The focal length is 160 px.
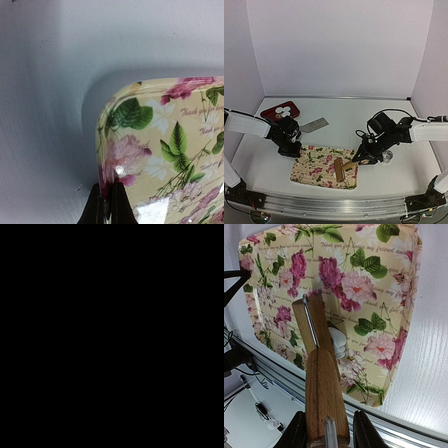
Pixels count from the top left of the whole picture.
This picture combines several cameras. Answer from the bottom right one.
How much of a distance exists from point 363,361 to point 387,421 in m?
0.114

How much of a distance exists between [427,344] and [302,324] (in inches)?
4.68

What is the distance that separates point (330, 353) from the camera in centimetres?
15.4

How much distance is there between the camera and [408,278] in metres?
0.117

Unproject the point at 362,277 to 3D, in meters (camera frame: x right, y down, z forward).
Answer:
(0.025, -0.054, 0.140)

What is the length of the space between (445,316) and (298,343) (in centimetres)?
21.0

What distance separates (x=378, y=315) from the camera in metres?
0.149

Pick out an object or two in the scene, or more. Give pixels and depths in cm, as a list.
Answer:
- dough (337, 341): 17.8 cm
- wooden roller (312, 324): 14.4 cm
- floral tray (393, 280): 12.6 cm

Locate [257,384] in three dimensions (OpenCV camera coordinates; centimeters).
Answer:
(-30.7, 19.2, 56.2)

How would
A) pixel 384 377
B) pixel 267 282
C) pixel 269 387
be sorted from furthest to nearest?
1. pixel 269 387
2. pixel 267 282
3. pixel 384 377

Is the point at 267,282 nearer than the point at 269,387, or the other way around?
the point at 267,282

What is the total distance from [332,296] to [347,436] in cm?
13.6

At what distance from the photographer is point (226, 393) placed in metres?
0.633

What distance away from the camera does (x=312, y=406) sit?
0.091 metres

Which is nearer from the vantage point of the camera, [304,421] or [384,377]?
[304,421]

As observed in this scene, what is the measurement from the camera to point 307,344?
0.153 metres

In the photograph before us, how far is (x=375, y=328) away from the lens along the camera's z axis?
156 millimetres

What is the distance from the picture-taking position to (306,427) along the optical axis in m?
0.074
